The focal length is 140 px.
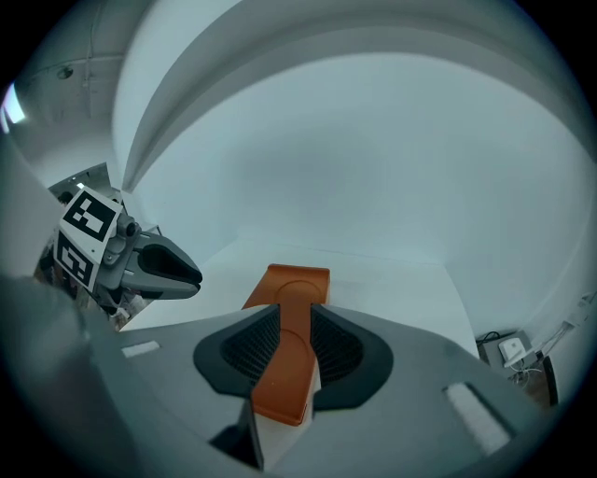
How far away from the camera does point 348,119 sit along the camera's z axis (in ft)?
0.872

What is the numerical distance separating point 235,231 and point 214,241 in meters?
0.115

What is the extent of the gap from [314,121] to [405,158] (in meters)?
0.237

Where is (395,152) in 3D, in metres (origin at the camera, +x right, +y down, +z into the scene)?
(0.224, -0.196, 0.260)

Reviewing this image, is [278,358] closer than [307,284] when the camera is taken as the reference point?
Yes

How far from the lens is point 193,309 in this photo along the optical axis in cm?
31.1

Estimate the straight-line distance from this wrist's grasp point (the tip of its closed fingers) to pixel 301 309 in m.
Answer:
0.120

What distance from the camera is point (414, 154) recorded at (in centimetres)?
24.1

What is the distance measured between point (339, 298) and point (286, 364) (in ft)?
0.674

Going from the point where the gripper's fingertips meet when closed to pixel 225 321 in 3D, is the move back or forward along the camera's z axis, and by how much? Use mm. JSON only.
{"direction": "back", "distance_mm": 38}

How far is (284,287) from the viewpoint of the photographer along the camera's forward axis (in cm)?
25.7

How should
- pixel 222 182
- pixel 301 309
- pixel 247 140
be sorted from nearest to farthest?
1. pixel 301 309
2. pixel 247 140
3. pixel 222 182

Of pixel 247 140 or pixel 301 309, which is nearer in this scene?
pixel 301 309

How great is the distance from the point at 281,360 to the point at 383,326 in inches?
5.85

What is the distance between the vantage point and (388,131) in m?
0.243

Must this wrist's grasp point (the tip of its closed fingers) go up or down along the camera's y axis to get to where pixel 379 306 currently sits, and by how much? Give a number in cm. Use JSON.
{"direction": "down", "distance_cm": 10.1}

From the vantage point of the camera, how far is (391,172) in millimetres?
286

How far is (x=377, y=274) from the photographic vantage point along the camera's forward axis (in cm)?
35.0

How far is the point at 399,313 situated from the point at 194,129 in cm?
95.2

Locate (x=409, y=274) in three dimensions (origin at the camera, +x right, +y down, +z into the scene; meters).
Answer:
(0.301, 0.103, 0.316)

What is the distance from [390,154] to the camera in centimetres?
26.7

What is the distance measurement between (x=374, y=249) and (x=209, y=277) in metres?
0.542

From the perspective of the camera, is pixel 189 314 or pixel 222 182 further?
pixel 222 182

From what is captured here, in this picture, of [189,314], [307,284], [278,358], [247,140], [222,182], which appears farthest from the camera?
[222,182]

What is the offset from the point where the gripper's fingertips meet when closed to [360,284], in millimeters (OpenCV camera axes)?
(166, 68, 227)

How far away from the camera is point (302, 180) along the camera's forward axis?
39.4cm

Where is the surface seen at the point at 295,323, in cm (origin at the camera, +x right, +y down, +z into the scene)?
(-0.5, 12.7, 18.8)
